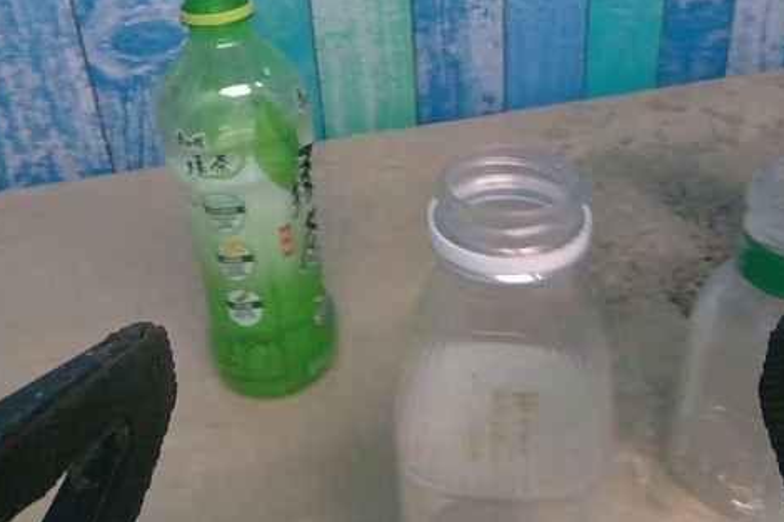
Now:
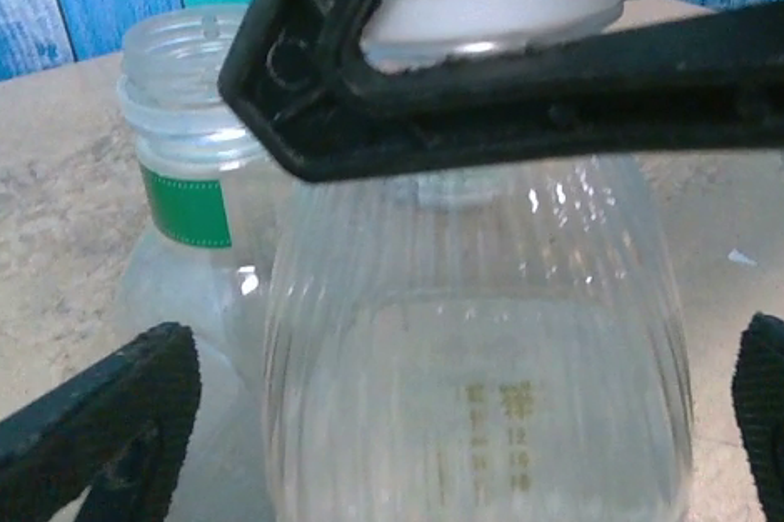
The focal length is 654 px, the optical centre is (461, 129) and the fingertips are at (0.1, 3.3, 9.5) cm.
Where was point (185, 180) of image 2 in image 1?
out of view
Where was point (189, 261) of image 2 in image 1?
[763, 302]
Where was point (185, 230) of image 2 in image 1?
[771, 286]
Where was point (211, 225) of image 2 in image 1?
out of view
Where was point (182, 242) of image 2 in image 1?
[763, 291]
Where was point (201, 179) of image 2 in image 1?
out of view
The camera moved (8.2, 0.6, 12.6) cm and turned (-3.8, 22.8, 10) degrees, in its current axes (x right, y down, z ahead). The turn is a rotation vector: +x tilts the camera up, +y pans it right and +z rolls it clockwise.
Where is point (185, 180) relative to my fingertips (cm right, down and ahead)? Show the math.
In image 1: out of view, so can't triangulate
Depth ≈ 13.8 cm
Right of the camera = (x − centre x) × depth / focal length = (185 − 461) × 13.8 / 654 = -5.8 cm
Down from the camera = (y − centre y) × depth / focal length = (180 − 129) × 13.8 / 654 = 1.1 cm
From the fingertips = (right, down, depth) − fingertips = (-5.8, 1.1, 13.8) − (0.1, 3.3, 9.5) = (-5.9, -2.2, 4.3) cm
Between the fingers? no
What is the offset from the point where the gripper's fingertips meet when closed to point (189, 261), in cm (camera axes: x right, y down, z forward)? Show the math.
In image 1: (763, 302)
Lens distortion: small
Corrected for the turn = (763, 302) rotated by (3.8, -22.8, -10) degrees = (501, 214)
Disparity in x = 501 − 189 = 312 px
Pixels from centre = 501 − 461 = 40 px
Depth = (focal length × move right − pixels from centre × move ahead) / disparity = (654 × 8.2 − 40 × 12.6) / 312 = (5362.8 − 504) / 312 = 4858.8 / 312 = 15.6 cm
Right of the camera = (x − centre x) × depth / focal length = (189 − 461) × 15.6 / 654 = -6.5 cm
Down from the camera = (y − centre y) × depth / focal length = (261 − 129) × 15.6 / 654 = 3.1 cm
From the fingertips = (right, down, depth) − fingertips = (-6.5, 3.1, 15.6) − (0.1, 3.3, 9.5) = (-6.6, -0.2, 6.1) cm
Between the fingers? no
